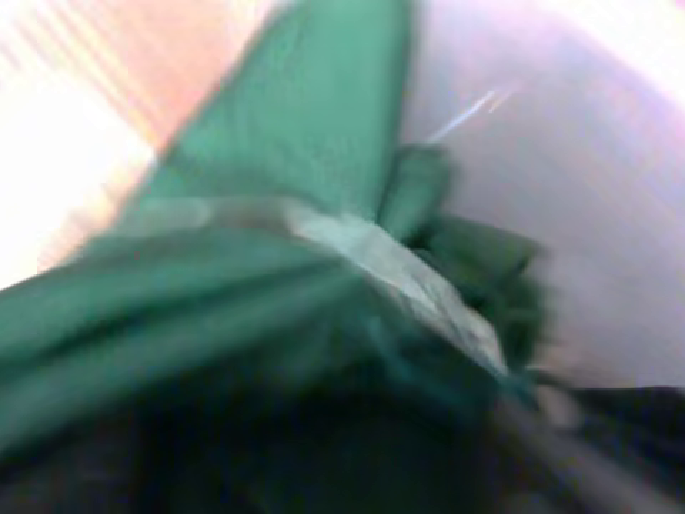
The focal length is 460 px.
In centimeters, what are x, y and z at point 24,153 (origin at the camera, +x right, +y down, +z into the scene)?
(-15.2, -5.0, 20.9)

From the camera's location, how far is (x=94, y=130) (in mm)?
216

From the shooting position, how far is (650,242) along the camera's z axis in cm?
26.5

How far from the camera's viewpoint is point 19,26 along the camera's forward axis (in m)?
0.215

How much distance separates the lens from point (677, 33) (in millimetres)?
283

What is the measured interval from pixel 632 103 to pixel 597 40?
41 mm

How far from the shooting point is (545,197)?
0.256 m

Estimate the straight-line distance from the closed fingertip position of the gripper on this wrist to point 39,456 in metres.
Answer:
0.048

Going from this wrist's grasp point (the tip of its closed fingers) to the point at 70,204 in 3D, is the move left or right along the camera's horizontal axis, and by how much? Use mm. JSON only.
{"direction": "left", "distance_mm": 122}

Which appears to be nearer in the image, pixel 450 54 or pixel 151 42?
pixel 151 42

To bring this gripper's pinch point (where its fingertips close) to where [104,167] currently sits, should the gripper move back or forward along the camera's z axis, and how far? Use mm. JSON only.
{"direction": "forward", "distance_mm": 121}

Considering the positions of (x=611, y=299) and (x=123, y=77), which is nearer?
(x=123, y=77)

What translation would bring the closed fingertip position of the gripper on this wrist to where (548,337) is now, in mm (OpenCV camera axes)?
(113, 7, 152)

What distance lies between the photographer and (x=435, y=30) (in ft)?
0.837

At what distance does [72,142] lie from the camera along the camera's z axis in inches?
8.42

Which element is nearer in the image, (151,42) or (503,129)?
(151,42)

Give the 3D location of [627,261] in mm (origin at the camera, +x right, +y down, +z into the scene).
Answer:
(153, 3, 261)

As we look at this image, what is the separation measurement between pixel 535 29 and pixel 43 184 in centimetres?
27.3

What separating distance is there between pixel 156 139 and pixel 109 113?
2.6 cm

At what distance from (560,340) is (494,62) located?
0.153 meters

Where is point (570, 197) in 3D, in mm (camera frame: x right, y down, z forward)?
(122, -32, 259)

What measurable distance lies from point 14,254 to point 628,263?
1.025 ft

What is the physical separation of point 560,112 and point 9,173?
286 mm

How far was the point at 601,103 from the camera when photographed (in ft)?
0.880

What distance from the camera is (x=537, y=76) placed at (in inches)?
10.36
